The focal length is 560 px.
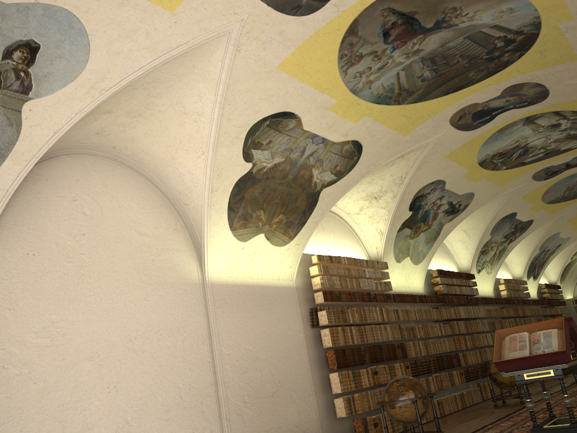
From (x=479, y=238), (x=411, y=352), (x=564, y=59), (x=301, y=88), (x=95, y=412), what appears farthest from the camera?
(x=479, y=238)

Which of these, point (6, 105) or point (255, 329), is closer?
point (6, 105)

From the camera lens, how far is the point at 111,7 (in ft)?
25.9

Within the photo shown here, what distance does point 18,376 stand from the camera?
844 cm

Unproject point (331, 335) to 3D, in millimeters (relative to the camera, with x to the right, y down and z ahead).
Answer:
(1089, 2995, 14202)

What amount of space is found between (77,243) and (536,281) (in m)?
29.4

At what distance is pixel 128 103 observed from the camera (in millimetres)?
9850

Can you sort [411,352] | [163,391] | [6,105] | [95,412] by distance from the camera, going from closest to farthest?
1. [6,105]
2. [95,412]
3. [163,391]
4. [411,352]

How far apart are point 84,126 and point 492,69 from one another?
8.65 metres

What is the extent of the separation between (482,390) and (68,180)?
15.8 metres

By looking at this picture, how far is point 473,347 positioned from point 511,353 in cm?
1189

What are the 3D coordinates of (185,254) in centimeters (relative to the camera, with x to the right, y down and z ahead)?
(-218, 81, 1195)

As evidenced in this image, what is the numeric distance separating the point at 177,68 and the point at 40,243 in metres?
3.73

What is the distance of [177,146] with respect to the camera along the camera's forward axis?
439 inches

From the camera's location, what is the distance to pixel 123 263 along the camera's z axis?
10592mm

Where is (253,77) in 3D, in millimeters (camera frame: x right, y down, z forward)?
(-648, -2546, 10263)

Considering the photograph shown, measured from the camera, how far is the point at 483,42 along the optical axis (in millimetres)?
11246

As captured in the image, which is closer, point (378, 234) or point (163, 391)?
point (163, 391)

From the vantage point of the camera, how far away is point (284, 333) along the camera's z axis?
13582 millimetres

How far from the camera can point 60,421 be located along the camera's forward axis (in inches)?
344

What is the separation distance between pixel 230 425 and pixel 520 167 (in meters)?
13.6

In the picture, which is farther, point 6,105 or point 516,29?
point 516,29

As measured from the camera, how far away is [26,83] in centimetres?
805
